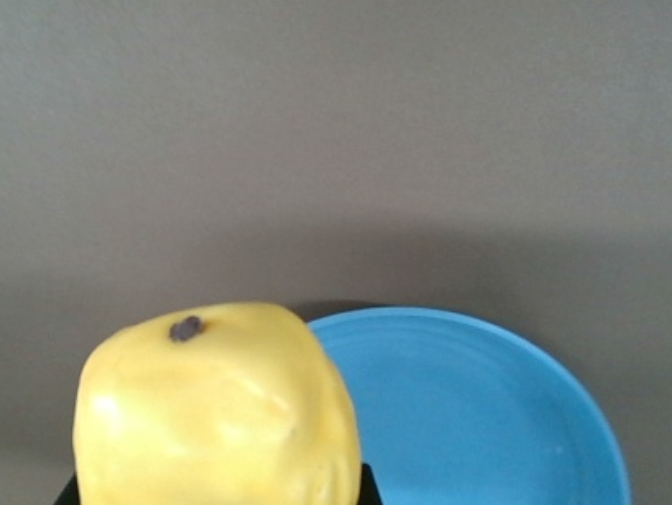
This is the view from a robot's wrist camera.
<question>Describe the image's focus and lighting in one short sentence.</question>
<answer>The image is slightly soft, with bright highlights on the held object and soft shadows on the surface behind.</answer>
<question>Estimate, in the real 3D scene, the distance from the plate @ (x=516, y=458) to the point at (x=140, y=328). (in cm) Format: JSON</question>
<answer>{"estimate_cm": 21.1}</answer>
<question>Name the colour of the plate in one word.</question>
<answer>Blue</answer>
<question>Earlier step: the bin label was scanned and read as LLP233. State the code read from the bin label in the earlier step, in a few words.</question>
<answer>The code was LLP233.</answer>
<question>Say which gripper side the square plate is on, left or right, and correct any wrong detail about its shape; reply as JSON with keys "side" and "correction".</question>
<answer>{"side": "right", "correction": "The plate is round, not square."}</answer>
